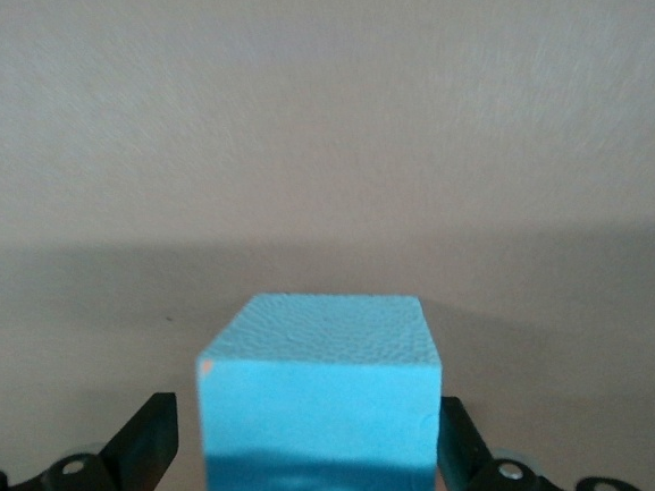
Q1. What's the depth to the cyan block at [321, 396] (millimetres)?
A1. 104 millimetres

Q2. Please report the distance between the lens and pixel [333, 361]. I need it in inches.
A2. 4.1 inches

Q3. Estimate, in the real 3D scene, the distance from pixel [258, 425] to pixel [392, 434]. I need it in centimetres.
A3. 3.3 centimetres

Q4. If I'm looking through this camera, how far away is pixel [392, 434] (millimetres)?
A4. 104 millimetres

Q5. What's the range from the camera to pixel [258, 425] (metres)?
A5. 0.107 metres

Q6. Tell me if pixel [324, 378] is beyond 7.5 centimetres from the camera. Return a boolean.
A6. true

